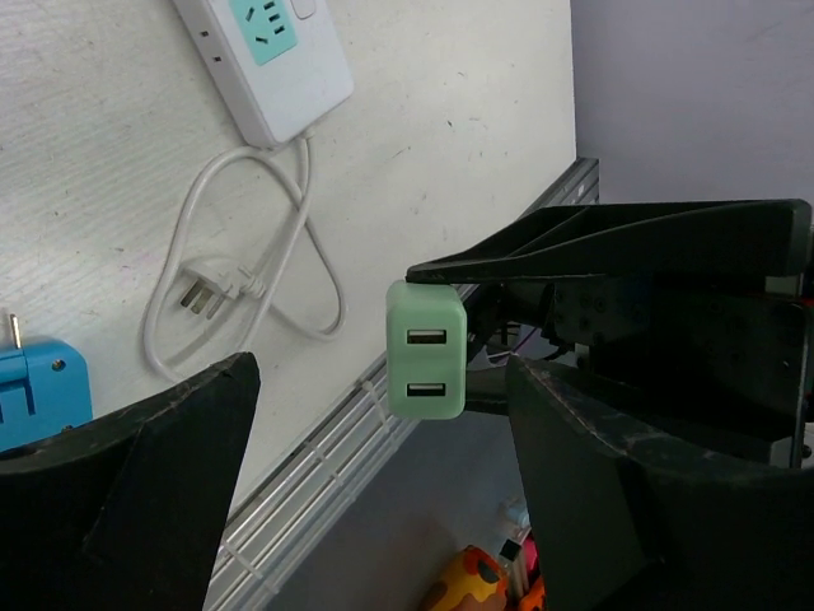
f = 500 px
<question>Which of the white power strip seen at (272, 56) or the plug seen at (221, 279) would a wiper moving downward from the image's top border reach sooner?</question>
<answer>the white power strip</answer>
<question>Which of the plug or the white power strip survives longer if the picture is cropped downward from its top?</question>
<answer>the plug</answer>
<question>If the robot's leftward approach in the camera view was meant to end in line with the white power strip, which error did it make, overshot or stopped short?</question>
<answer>stopped short</answer>
